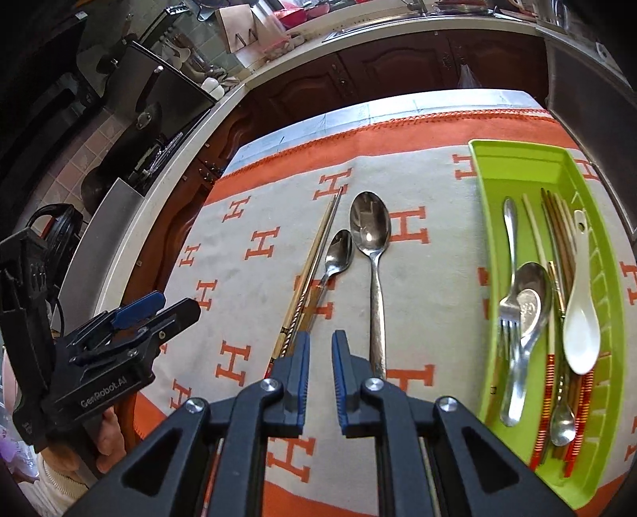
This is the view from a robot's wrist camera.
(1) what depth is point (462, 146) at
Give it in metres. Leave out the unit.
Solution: 0.228
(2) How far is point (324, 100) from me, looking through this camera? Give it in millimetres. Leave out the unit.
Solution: 695
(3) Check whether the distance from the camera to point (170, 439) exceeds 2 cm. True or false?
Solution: True.
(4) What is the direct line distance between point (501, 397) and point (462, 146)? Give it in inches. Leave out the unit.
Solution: 10.6
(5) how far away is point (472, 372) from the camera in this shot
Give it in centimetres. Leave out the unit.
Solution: 13.8
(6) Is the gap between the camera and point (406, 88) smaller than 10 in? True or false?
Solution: False.
